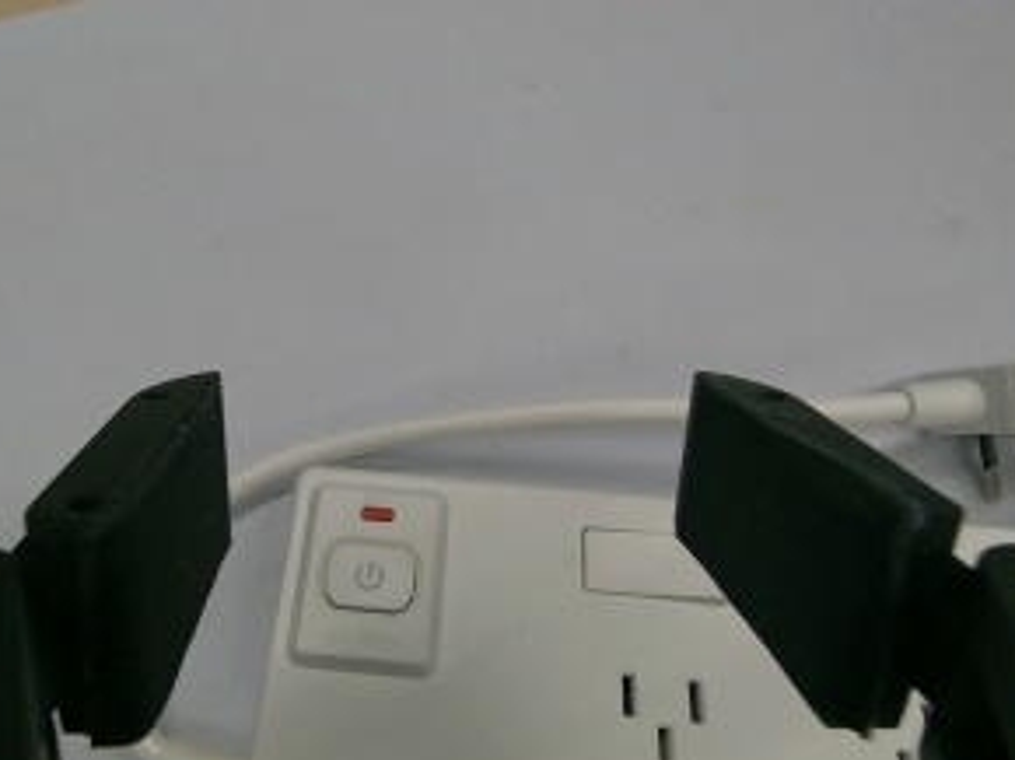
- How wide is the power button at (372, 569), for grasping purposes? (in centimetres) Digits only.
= 1.8
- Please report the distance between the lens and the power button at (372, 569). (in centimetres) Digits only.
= 15.6
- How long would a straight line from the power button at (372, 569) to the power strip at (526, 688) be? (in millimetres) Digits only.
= 38
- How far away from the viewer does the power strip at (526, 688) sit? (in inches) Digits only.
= 5.8
